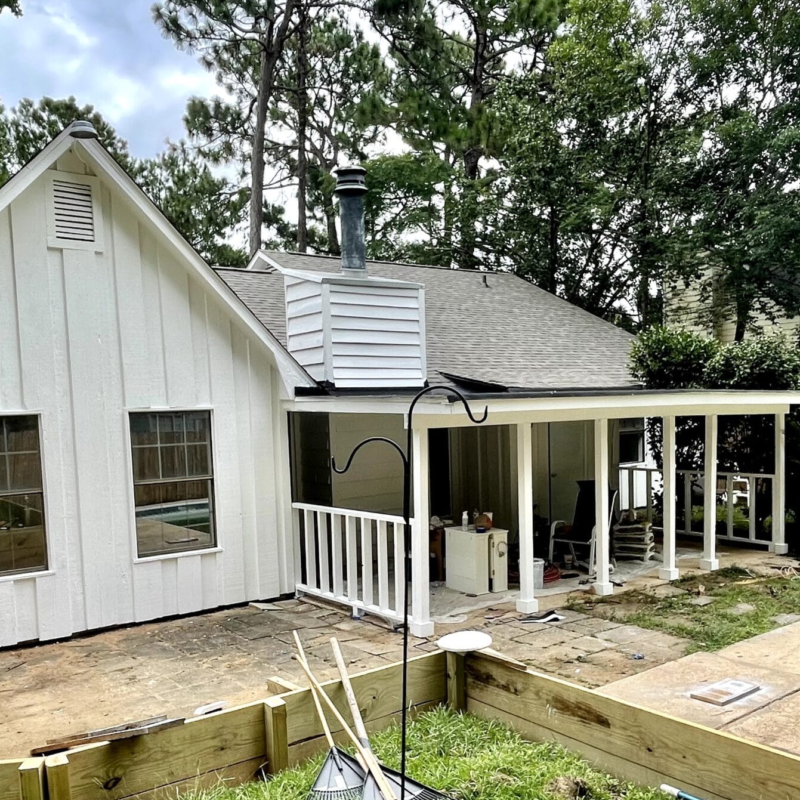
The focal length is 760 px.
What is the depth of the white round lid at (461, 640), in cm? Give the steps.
Edges: (438, 647), (490, 635)
Actual size ≈ 34.1 cm
Size in the image = √((490 - 438)² + (647 - 635)²) = 53 px
Distance = focal length · actual size / size in the image = 760 · 34.1 / 53 = 489.0 cm
